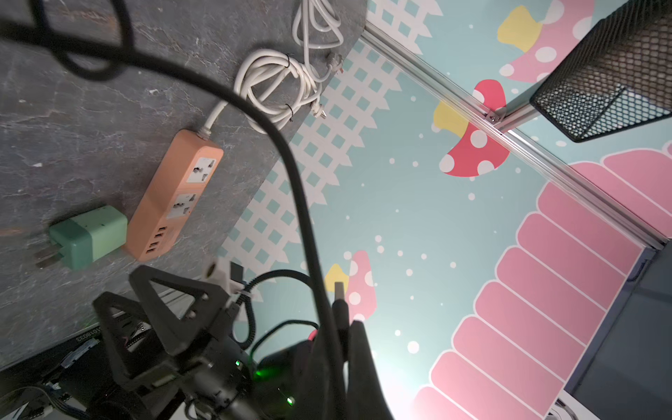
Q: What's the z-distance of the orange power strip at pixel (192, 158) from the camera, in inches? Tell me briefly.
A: From the lens, the orange power strip at pixel (192, 158) is about 10.4 in away.
